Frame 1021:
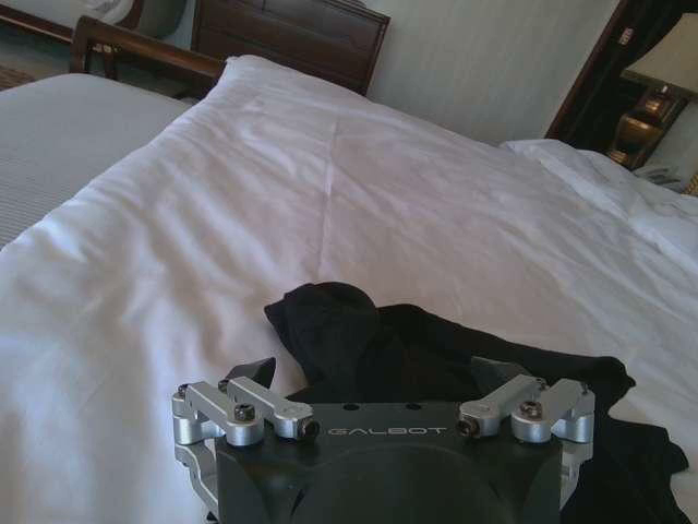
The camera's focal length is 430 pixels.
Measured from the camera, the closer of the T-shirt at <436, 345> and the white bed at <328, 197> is the T-shirt.
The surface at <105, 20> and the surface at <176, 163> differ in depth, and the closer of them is the surface at <176, 163>.
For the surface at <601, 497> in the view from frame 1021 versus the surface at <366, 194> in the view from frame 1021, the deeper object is the surface at <366, 194> in the view from frame 1021.
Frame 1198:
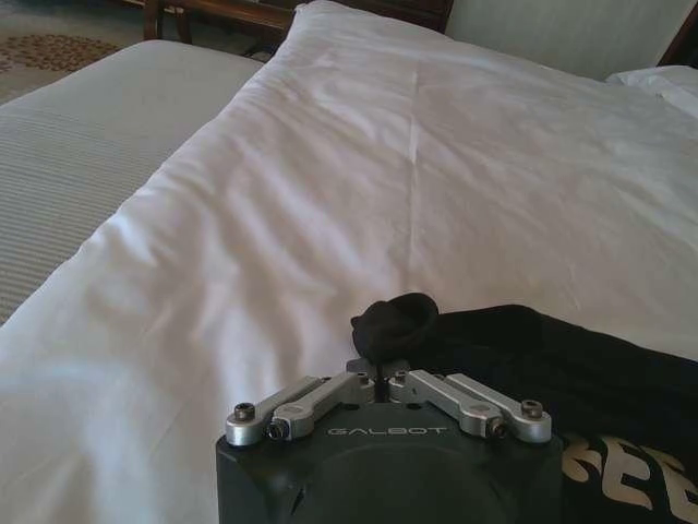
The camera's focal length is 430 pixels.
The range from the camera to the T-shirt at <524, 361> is 32 cm.
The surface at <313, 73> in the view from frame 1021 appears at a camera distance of 278 cm.
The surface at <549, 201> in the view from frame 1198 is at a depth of 58 cm.
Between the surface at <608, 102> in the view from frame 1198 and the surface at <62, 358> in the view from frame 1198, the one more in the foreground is the surface at <62, 358> in the view from frame 1198.
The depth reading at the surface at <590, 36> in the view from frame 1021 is 312 cm.
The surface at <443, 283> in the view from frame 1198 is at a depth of 40 cm.
